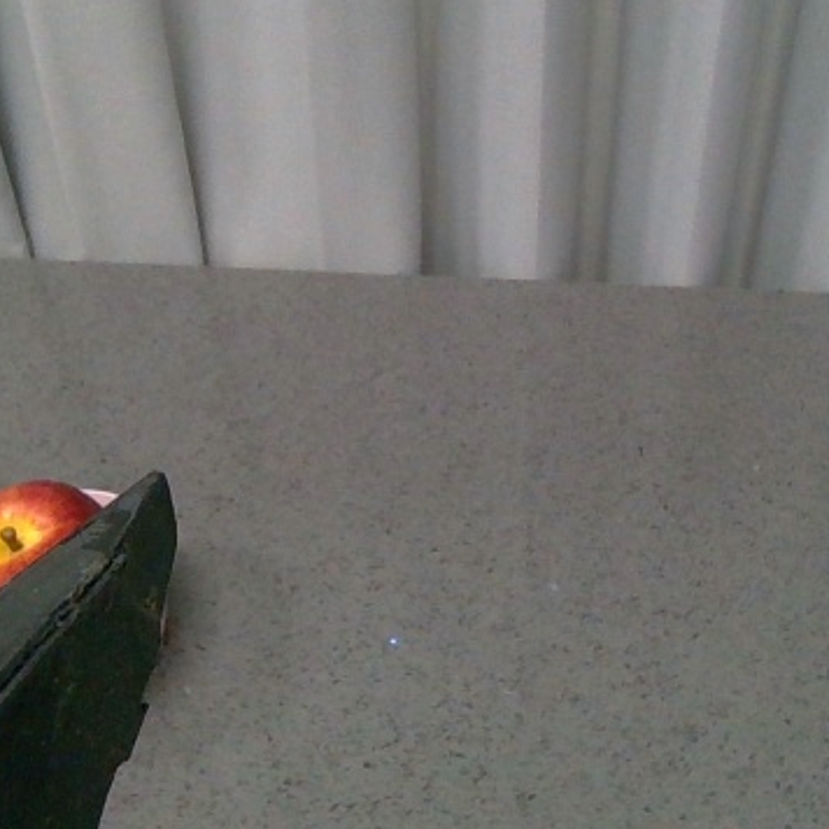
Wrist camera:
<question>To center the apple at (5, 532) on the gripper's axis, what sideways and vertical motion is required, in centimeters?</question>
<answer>You'd move 18.9 centimeters to the left and 19.8 centimeters down.</answer>
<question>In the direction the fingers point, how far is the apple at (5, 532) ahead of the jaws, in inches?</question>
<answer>About 7.6 inches along the axis.</answer>
